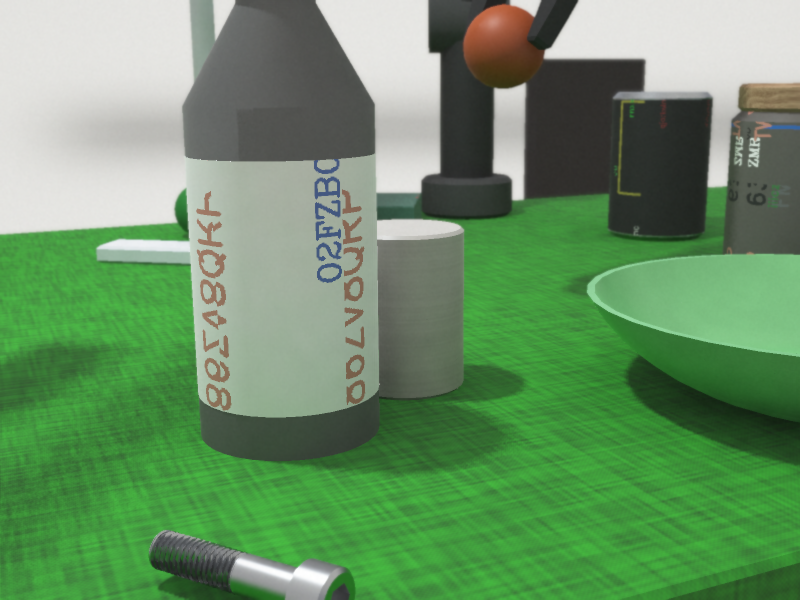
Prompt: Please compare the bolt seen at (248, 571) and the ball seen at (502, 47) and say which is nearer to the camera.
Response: The bolt.

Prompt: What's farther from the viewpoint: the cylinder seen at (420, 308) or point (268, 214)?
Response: The cylinder seen at (420, 308).

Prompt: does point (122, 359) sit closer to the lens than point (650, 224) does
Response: Yes.

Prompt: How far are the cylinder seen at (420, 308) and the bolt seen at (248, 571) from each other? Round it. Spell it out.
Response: Sixteen centimetres.

